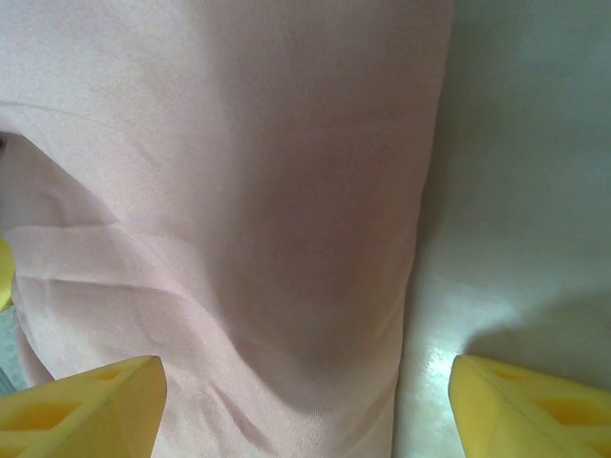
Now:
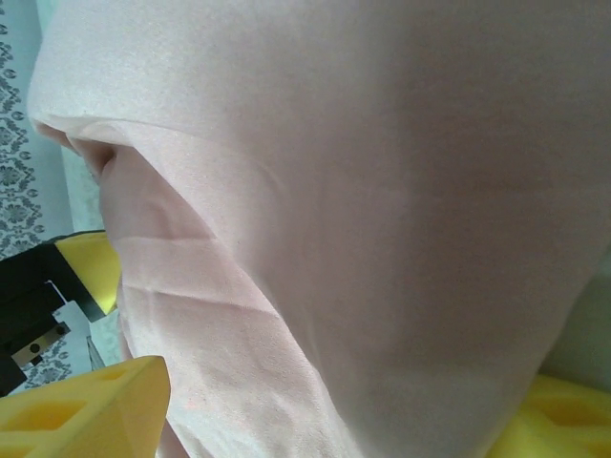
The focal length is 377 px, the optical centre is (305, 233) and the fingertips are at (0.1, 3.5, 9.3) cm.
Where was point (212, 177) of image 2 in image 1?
[96, 156]
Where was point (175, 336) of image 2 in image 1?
[70, 320]
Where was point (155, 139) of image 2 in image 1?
[39, 124]
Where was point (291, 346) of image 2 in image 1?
[180, 318]
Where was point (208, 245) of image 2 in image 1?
[103, 231]
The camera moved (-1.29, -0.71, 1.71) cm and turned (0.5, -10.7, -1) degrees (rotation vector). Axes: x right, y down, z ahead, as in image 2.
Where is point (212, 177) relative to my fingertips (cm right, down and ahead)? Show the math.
Match in image 1: (96, 156)
Lens distortion: small, but the shift is too small to rely on once the turn is undone
Depth: about 10.9 cm
Right of the camera = (x - centre x) * depth / focal length = (212 - 305) * 10.9 / 377 = -2.7 cm
Down from the camera = (y - centre y) * depth / focal length = (177 - 233) * 10.9 / 377 = -1.6 cm
From the fingertips = (right, down, depth) - fingertips = (-2.7, -1.6, 10.9) - (0.1, 3.5, 9.3) = (-2.8, -5.1, 1.6) cm
Between the fingers? no
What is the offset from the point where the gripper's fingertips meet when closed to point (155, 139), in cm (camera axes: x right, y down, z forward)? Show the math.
Match in image 1: (39, 124)
Lens distortion: too large to triangulate
Depth: about 11.9 cm
Right of the camera = (x - centre x) * depth / focal length = (155 - 305) * 11.9 / 377 = -4.7 cm
Down from the camera = (y - centre y) * depth / focal length = (139 - 233) * 11.9 / 377 = -3.0 cm
From the fingertips = (right, down, depth) - fingertips = (-4.7, -3.0, 11.9) - (0.1, 3.5, 9.3) = (-4.8, -6.5, 2.6) cm
Between the fingers? no
